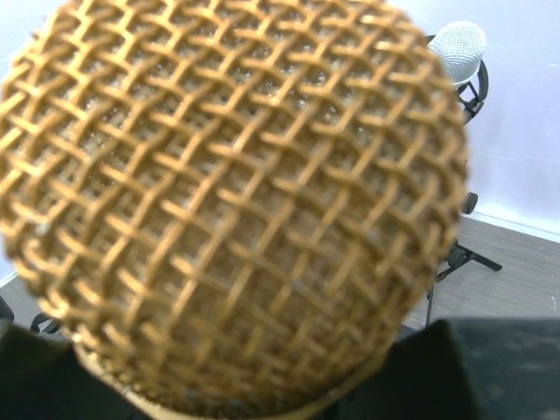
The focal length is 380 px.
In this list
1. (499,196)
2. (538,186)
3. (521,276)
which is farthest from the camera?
(499,196)

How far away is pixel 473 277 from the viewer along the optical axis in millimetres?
479

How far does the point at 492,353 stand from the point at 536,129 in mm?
572

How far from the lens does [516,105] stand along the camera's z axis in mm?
502

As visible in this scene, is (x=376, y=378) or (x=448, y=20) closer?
(x=376, y=378)

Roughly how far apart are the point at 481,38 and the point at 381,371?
1.130 feet

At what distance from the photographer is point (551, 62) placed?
456mm

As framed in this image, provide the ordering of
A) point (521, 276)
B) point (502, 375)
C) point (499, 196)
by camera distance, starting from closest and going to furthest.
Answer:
point (502, 375)
point (521, 276)
point (499, 196)

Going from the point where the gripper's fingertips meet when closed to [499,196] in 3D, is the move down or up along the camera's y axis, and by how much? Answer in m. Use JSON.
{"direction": "up", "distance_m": 0.040}

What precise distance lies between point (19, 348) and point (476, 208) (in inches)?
24.57

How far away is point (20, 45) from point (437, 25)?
63.2 centimetres

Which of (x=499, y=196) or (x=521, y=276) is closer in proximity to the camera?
(x=521, y=276)

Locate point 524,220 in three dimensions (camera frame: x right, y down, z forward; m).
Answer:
(0.335, 0.015, 0.546)

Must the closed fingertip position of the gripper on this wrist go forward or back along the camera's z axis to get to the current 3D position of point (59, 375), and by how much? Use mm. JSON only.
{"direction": "back", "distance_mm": 104}

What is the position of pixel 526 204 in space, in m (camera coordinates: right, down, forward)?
(0.348, -0.008, 0.563)

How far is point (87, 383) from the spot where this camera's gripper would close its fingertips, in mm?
100

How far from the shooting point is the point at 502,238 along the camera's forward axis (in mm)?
522

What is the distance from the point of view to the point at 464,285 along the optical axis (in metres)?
0.473

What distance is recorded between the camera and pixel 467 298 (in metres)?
0.459

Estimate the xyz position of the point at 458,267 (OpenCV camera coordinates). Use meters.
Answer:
(0.224, 0.072, 0.493)

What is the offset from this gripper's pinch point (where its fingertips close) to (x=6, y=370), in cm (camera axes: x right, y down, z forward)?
(-1.2, -0.4, -11.3)

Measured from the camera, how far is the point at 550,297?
447mm

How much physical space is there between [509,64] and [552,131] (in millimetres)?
101

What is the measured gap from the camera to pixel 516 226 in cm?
53.9

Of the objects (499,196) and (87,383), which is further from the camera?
(499,196)

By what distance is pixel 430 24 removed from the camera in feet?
1.642

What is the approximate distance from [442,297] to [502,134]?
24.1 centimetres
